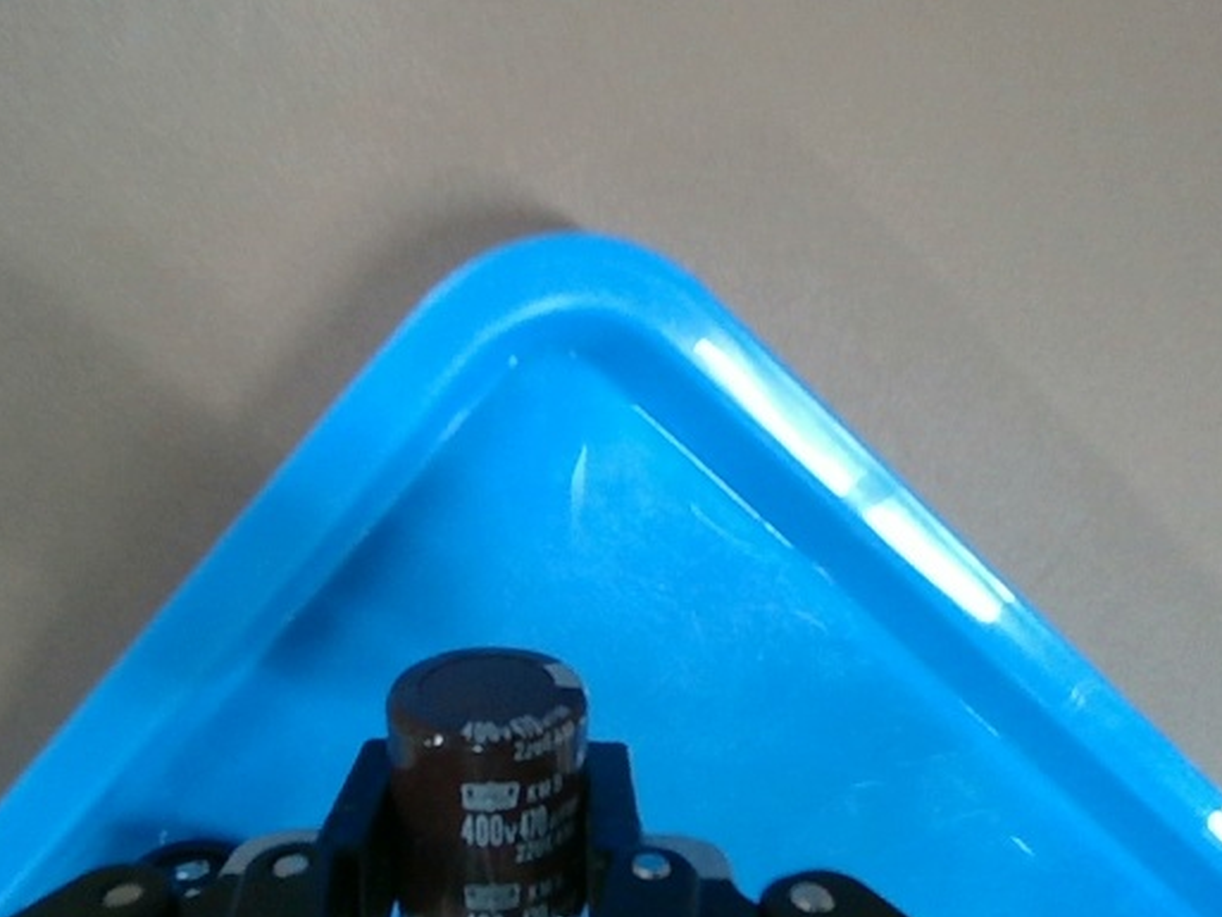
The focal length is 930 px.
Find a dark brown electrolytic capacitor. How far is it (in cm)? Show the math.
Pixel: (489, 827)
Edge pixels: (401, 832), (584, 832)
Size in the image = 584 - 401 = 183 px
Physical size: about 2.6 cm
Depth = focal length * physical size / size in the image = 930 * 2.6 / 183 = 13.2 cm
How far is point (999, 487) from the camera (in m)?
0.22
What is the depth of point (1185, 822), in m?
0.21
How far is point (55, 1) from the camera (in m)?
0.17
